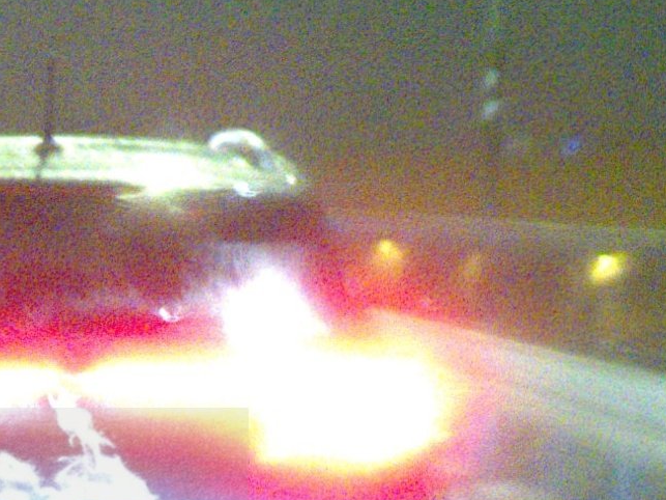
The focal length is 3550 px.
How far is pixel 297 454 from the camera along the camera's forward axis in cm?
684

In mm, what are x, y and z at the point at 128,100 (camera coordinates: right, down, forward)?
(-396, -288, 6865)

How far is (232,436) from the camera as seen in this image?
6852 millimetres

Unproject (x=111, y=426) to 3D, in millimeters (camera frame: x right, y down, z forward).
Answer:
(-427, 338, 6832)

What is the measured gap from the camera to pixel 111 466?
6.84 m

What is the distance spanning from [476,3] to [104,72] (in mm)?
843

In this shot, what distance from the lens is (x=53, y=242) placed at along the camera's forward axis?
6983 mm

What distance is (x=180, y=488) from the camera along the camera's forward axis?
22.5 feet

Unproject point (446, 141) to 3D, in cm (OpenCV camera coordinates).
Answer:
(22, -21, 682)

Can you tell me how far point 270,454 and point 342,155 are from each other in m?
0.59

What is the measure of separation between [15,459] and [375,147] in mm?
934

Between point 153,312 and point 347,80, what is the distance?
1.94 ft

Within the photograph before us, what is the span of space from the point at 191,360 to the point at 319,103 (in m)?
0.58

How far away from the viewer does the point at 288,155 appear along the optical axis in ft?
22.5

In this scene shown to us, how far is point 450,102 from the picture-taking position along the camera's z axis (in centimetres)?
687

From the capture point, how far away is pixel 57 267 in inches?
269

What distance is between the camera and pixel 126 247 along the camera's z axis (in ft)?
22.8

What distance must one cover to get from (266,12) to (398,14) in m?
0.27
